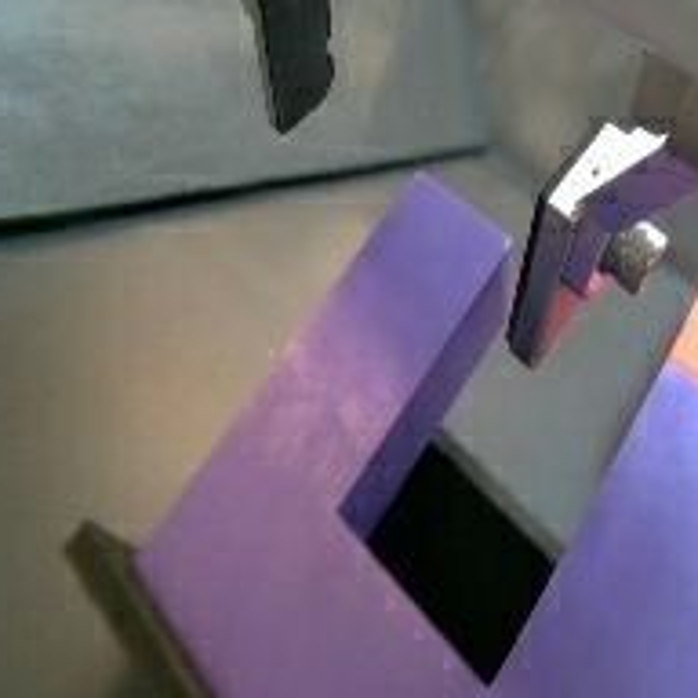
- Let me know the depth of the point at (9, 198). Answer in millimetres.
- I'd say 234 millimetres.
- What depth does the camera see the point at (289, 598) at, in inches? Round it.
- It's about 5 inches away.
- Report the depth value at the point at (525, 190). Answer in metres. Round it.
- It's 0.52 metres away.
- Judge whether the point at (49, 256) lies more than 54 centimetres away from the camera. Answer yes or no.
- no
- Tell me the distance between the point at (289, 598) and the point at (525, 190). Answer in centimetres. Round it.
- Looks like 46 centimetres.
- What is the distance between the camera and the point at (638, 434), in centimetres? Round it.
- Approximately 11 centimetres.
